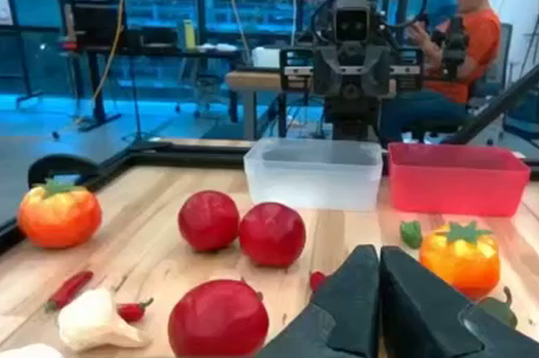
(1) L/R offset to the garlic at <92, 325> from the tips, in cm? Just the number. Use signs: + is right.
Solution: -19.0
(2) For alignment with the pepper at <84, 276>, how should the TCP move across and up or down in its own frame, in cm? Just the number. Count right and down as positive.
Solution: -24.8, 16.4
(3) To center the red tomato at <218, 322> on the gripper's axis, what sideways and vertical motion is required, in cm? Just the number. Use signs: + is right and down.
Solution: -8.7, 12.5
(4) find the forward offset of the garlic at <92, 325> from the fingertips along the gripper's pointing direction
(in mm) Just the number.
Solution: 177
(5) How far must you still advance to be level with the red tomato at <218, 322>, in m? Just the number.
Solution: 0.148
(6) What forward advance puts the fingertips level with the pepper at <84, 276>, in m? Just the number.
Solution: 0.270
